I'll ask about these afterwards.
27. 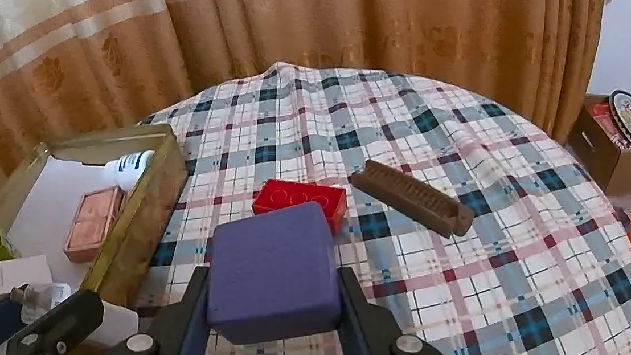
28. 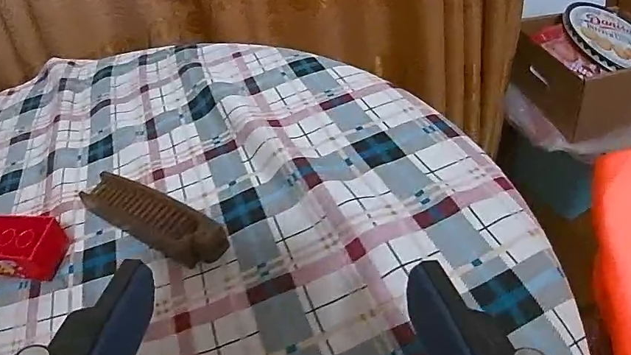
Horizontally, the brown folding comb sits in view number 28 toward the left.
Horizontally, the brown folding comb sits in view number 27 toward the right.
